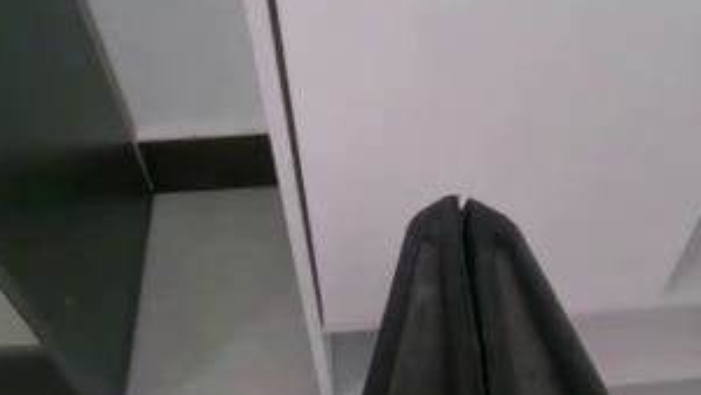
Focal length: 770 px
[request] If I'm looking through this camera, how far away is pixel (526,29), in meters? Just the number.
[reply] 0.331
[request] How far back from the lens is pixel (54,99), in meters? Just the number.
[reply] 0.542
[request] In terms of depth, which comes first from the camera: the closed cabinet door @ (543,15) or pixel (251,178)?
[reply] closed cabinet door @ (543,15)
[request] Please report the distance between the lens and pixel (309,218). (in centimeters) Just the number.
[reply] 42.3
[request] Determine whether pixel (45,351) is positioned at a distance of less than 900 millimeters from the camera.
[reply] yes
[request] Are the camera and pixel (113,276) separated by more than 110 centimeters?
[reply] no
